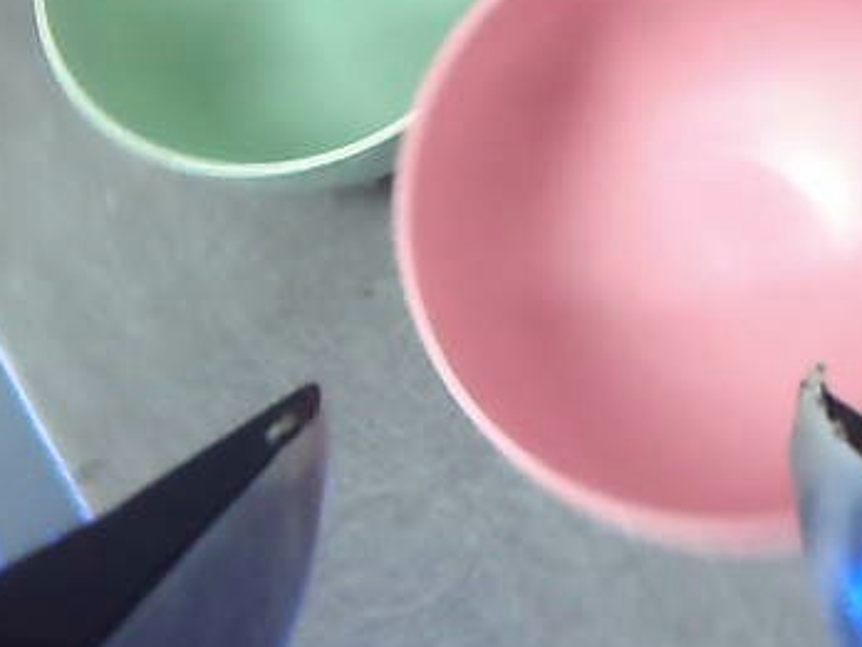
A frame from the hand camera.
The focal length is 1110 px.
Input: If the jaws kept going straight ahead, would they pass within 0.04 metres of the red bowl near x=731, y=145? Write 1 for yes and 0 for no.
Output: 0
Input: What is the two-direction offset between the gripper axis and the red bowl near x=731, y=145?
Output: Right 5.1 centimetres / down 3.4 centimetres.
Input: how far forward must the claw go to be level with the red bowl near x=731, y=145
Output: 20.2 centimetres.
